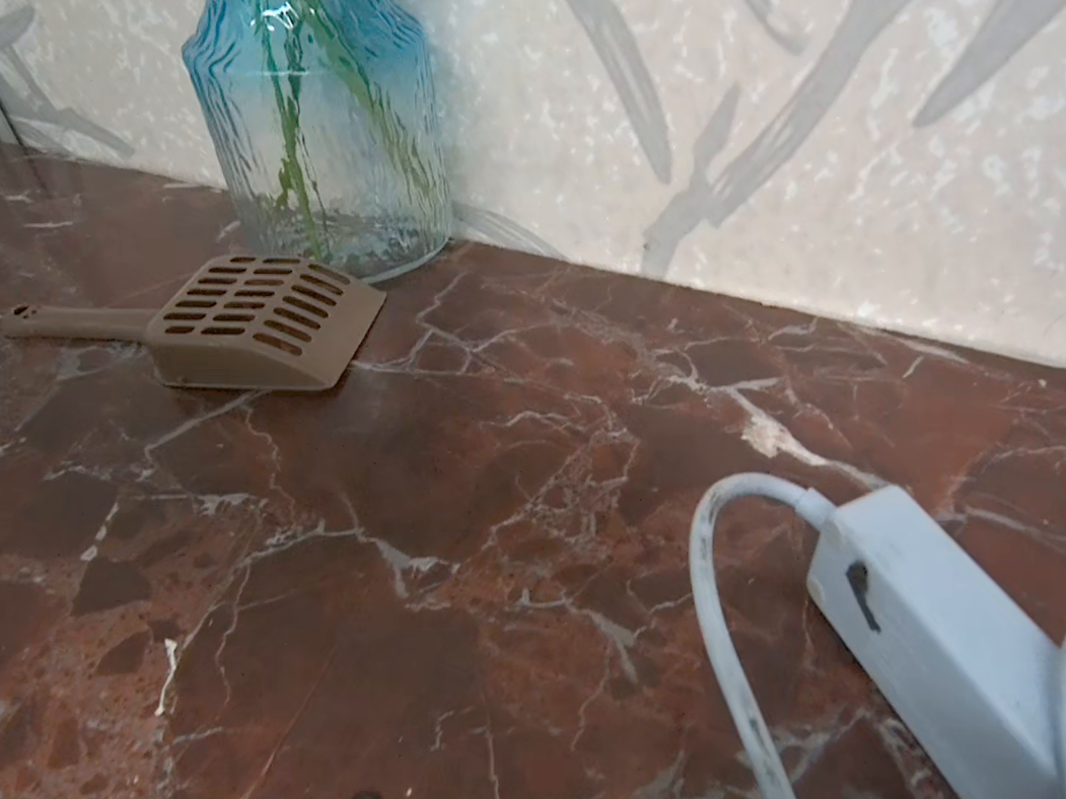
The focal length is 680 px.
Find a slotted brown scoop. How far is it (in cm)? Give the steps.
Pixel: (268, 321)
Edge pixels: (7, 316), (369, 325)
Size in pixels = sqrt((369 - 7)**2 + (325 - 316)**2) = 362 px
Actual size ~ 19.3 cm
Depth = focal length * actual size / size in pixels = 680 * 19.3 / 362 = 36.3 cm
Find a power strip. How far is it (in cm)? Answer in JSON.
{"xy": [957, 660], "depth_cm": 18.4}
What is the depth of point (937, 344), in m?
0.358
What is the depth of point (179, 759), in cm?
20.8
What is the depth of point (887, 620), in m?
0.206
